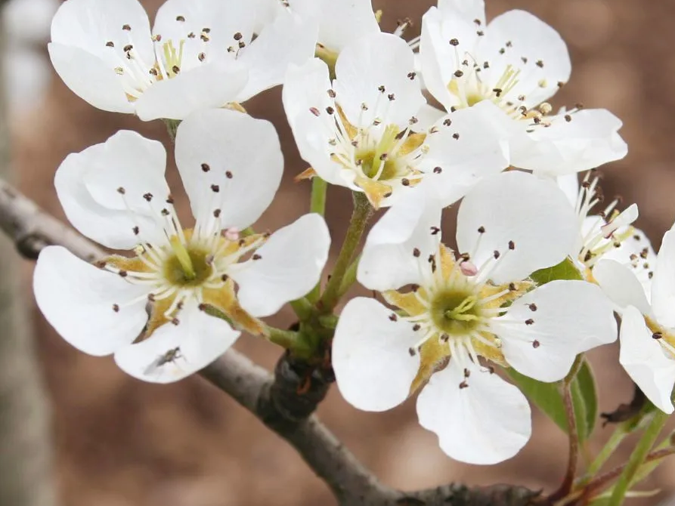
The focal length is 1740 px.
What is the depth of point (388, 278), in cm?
16.9
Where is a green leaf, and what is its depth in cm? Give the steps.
Location: (555, 399)
Opposite edges: (509, 375), (597, 411)
Span in the image = sqrt((597 - 509)^2 + (411 - 375)^2) = 95 px
Physical span ≈ 1.0 cm
Distance = focal length * physical span / span in the image = 1740 * 1.0 / 95 = 18.3 cm
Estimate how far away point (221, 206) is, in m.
0.175
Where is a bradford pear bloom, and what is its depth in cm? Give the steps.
Location: (171, 257)
Opposite edges: (59, 330), (282, 170)
Span in the image = sqrt((282 - 59)^2 + (330 - 170)^2) = 274 px
Physical span ≈ 2.7 cm
Distance = focal length * physical span / span in the image = 1740 * 2.7 / 274 = 17.1 cm
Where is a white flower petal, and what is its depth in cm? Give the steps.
Location: (313, 117)
Opposite edges: (299, 65), (329, 183)
Span in the image = sqrt((329 - 299)^2 + (183 - 65)^2) = 122 px
Physical span ≈ 1.2 cm
Distance = focal length * physical span / span in the image = 1740 * 1.2 / 122 = 17.1 cm
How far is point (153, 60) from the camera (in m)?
0.190
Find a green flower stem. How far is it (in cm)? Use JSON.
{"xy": [632, 467], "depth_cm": 17.8}
